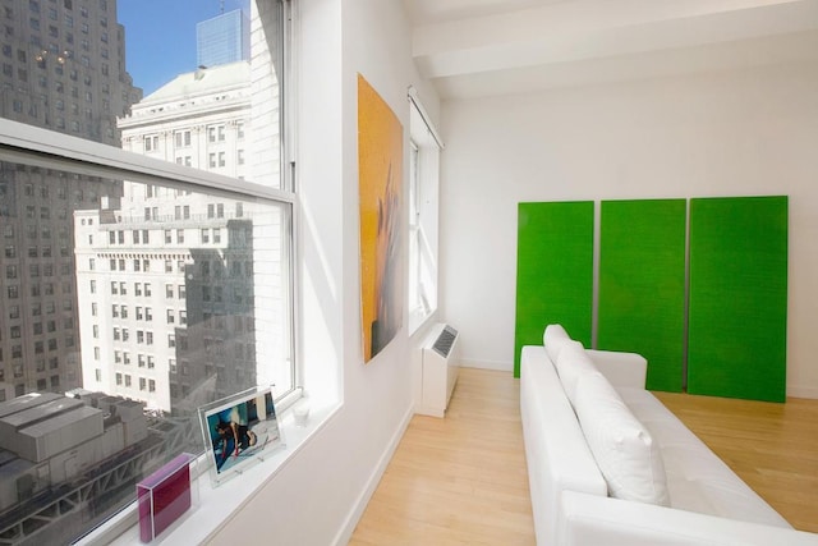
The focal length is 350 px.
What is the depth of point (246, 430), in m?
1.172
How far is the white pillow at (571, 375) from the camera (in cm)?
182.6
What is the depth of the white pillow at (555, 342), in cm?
230.4
